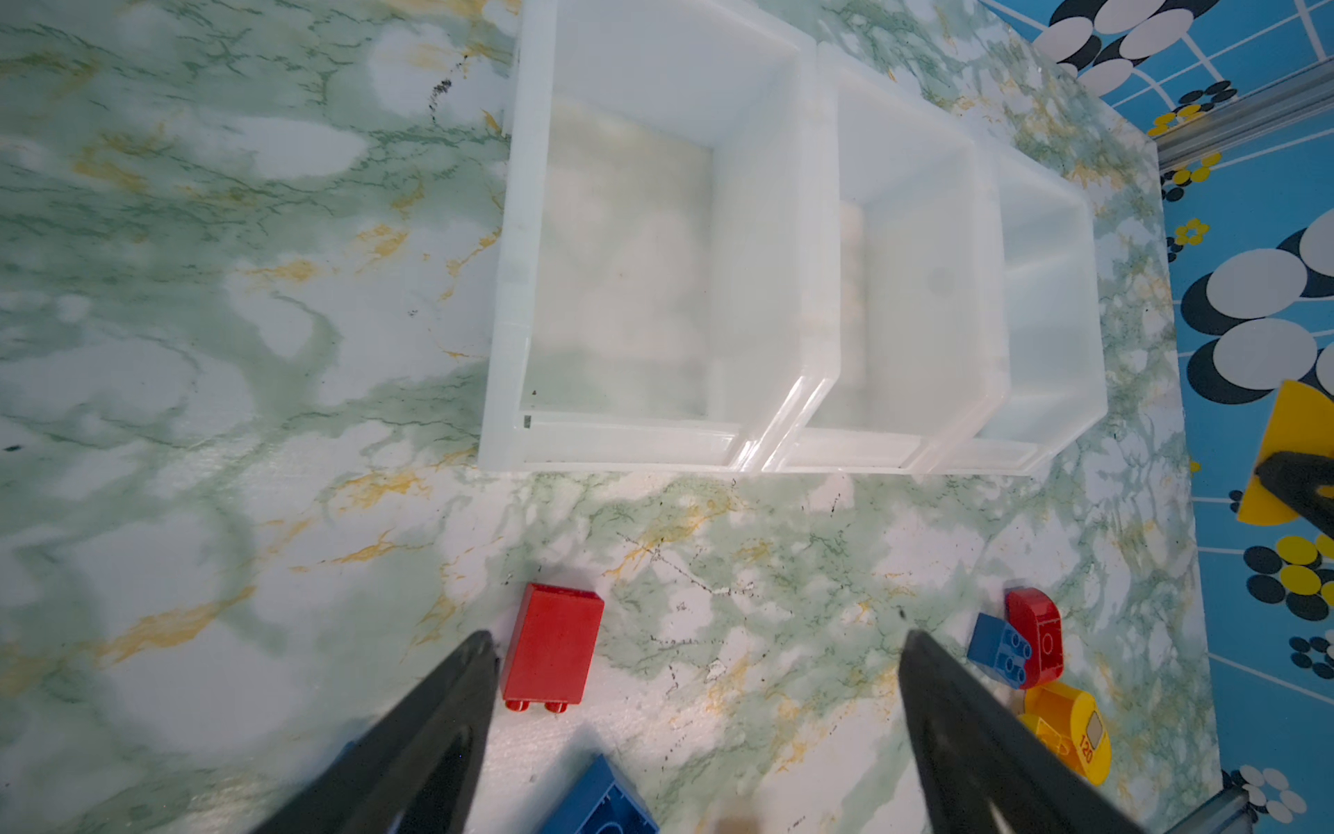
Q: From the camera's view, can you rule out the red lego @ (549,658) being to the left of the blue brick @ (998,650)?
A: No.
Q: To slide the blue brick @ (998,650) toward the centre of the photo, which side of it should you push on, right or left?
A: Right.
